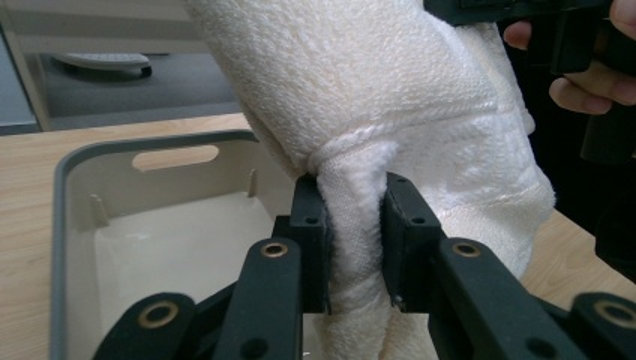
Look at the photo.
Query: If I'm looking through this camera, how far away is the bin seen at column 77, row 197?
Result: Approximately 27.8 centimetres
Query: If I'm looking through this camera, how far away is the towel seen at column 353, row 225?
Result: Approximately 9.0 centimetres
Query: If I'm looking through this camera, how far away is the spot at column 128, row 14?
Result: Approximately 116.9 centimetres
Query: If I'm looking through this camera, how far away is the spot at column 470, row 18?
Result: Approximately 16.4 centimetres
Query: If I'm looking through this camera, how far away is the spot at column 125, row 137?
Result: Approximately 44.4 centimetres
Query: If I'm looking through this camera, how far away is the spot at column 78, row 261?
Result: Approximately 23.9 centimetres
